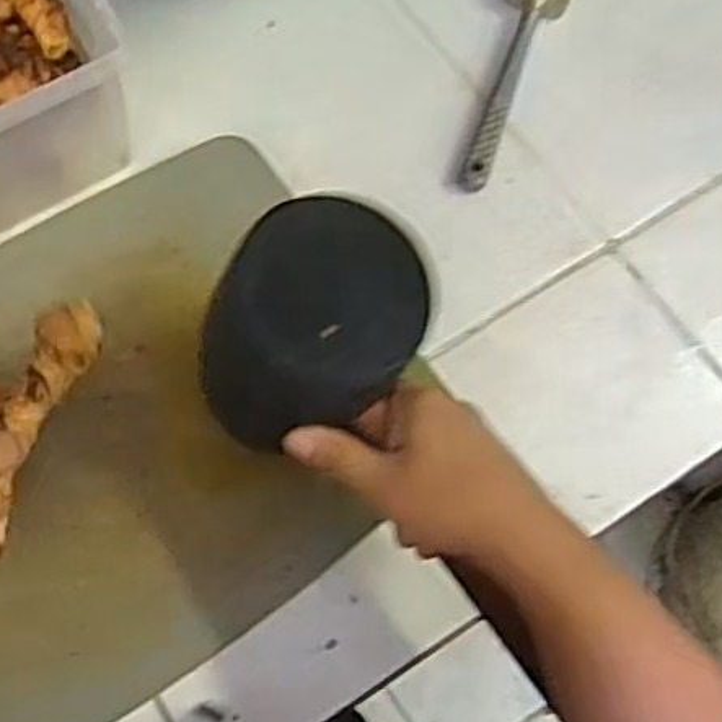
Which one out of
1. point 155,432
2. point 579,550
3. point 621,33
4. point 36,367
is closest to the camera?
point 579,550

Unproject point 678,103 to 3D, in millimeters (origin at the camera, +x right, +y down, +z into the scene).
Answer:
(223, -186, 727)

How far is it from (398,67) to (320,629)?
0.398 m

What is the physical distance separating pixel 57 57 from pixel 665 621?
469 mm

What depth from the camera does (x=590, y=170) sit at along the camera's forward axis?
0.689m

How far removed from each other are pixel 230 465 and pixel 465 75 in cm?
33.2

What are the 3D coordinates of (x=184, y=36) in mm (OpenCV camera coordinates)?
(-129, -233, 671)

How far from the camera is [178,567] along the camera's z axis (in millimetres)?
546

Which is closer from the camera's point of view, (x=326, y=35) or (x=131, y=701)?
(x=131, y=701)

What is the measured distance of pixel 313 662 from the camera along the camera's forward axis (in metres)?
0.547

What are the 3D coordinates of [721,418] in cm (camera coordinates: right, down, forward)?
(22.0, 3.6, 63.7)

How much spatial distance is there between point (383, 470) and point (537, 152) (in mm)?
312

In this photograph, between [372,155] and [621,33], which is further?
[621,33]

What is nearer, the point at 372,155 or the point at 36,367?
the point at 36,367

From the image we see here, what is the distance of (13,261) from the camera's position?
0.594 m

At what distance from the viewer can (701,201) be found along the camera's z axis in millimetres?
703

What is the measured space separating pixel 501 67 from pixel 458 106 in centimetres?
4.5

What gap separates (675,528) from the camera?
1502 millimetres

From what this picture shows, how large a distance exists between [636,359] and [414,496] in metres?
0.241

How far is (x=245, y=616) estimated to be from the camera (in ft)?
1.796

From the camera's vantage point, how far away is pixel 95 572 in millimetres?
534

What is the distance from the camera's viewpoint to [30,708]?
1.673ft

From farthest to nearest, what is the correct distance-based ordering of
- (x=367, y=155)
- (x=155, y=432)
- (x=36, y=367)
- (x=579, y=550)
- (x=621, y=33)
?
(x=621, y=33) → (x=367, y=155) → (x=155, y=432) → (x=36, y=367) → (x=579, y=550)
